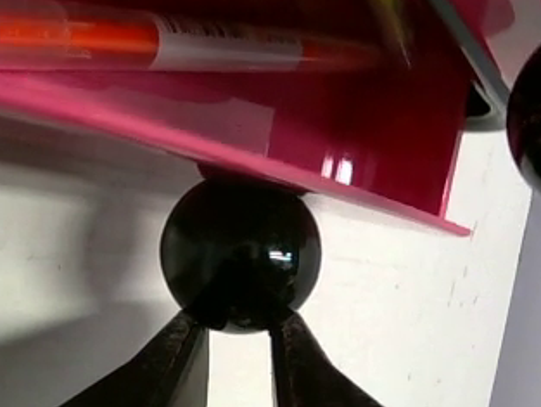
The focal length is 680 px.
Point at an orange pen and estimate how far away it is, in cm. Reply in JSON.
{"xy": [21, 33], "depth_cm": 10.3}
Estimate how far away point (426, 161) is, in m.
0.196
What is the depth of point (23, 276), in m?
0.130
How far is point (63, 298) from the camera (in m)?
0.140
